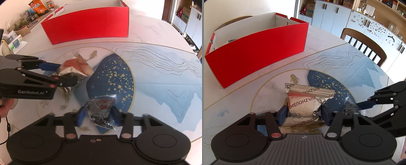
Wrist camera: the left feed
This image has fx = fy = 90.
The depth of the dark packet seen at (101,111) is 0.133 metres.
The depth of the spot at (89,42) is 0.282 metres.
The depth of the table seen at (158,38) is 0.261 metres.
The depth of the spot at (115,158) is 0.038 metres.
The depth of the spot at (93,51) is 0.256 metres.
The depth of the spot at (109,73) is 0.213 metres.
